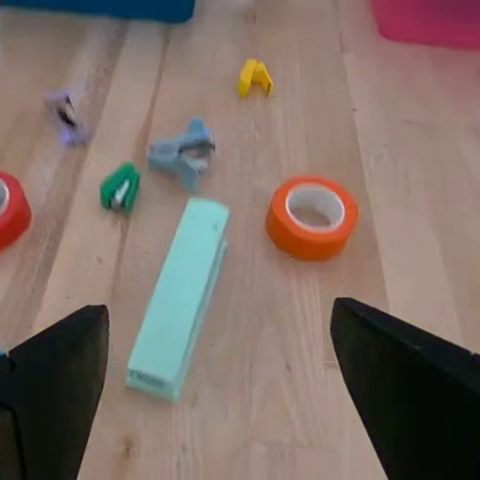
> To slide the orange tape away from the mint stapler, which way do I push it, left or right, from the camera's view?
right
> If a tracker's offset is estimated x minus true x (rightward positive), and it put the estimate on the orange tape when the truth was the mint stapler, is the offset positive or negative?
positive
> Working up from the photo's lower edge, would the orange tape be met later than the mint stapler?
yes
